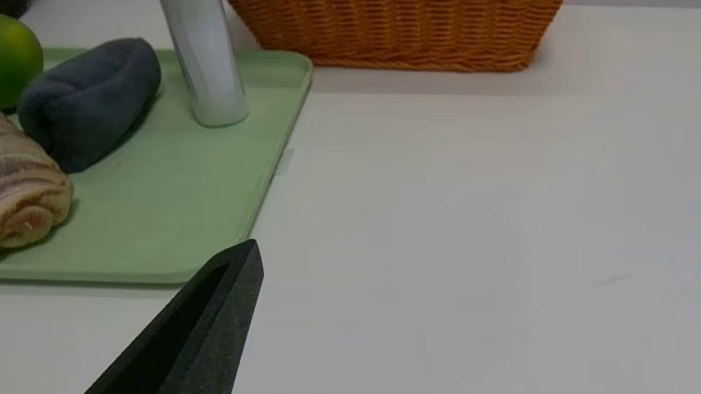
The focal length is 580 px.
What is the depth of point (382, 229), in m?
0.336
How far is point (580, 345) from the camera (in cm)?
27.6
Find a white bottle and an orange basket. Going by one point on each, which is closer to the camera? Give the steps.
White bottle: pixel (200, 21), depth ≈ 36.2 cm
Orange basket: pixel (451, 13), depth ≈ 43.3 cm
Depths: 36.2 < 43.3
Closer to the camera: white bottle
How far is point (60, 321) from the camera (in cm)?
28.4
